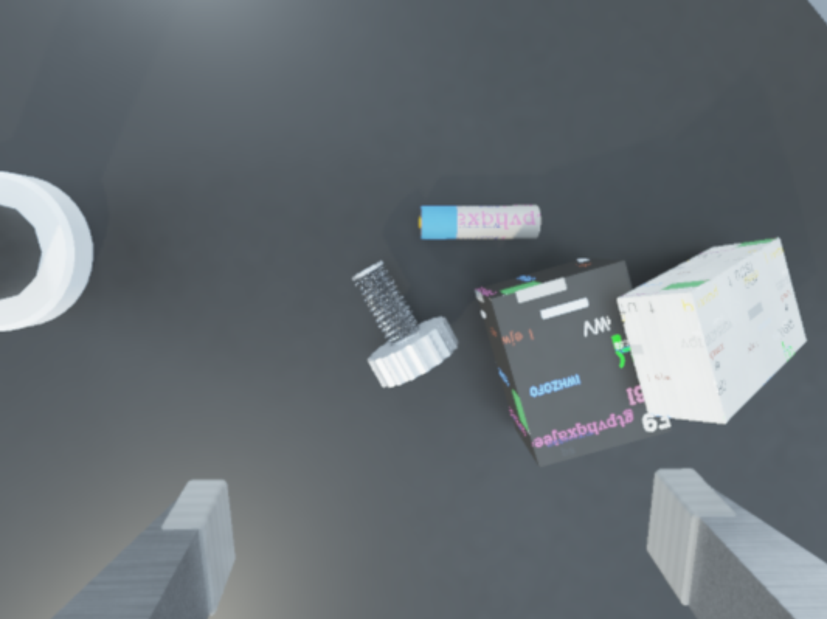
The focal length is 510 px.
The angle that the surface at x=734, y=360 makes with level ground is 36°.
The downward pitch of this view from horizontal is 83°.
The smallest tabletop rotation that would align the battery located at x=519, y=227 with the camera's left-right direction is 0°.
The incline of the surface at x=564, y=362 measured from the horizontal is 0°.
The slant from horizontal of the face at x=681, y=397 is 54°.
